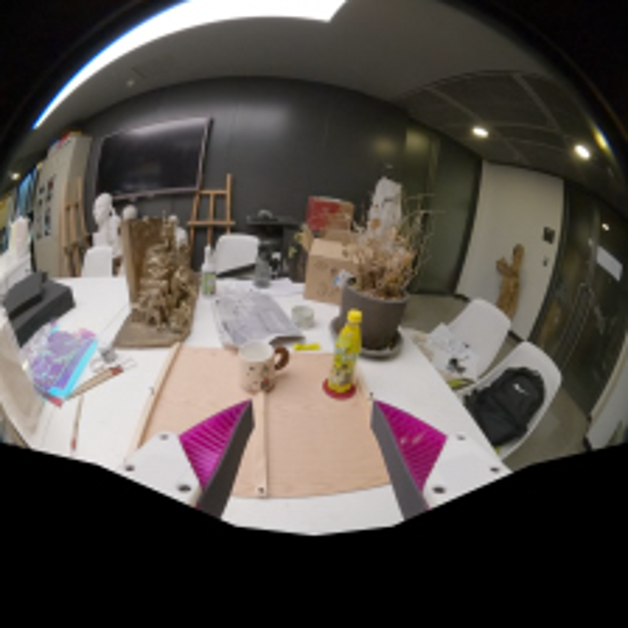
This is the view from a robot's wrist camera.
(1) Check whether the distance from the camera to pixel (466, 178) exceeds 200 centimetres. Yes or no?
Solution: yes
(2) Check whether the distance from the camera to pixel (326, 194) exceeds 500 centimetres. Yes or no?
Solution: no
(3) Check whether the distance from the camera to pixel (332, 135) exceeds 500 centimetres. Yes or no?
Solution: no
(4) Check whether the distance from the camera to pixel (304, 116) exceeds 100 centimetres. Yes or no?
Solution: yes
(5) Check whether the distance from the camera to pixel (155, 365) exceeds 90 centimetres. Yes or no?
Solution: no
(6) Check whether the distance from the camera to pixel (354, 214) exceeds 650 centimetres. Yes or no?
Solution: no
